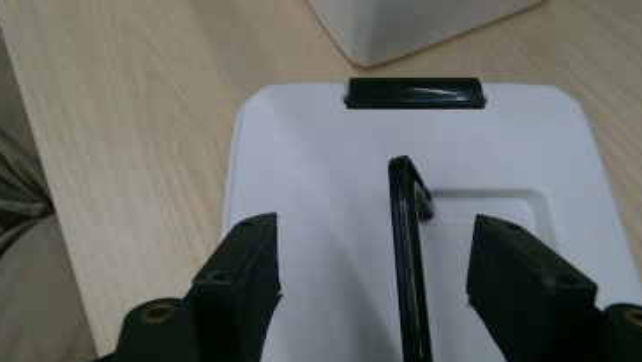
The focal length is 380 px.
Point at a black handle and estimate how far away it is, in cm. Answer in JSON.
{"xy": [408, 292], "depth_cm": 12.4}
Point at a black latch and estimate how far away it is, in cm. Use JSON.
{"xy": [417, 92], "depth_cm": 19.2}
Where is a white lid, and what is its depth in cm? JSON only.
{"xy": [316, 177], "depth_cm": 17.8}
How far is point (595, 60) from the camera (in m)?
0.242
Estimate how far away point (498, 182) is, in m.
0.181
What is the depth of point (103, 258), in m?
0.186
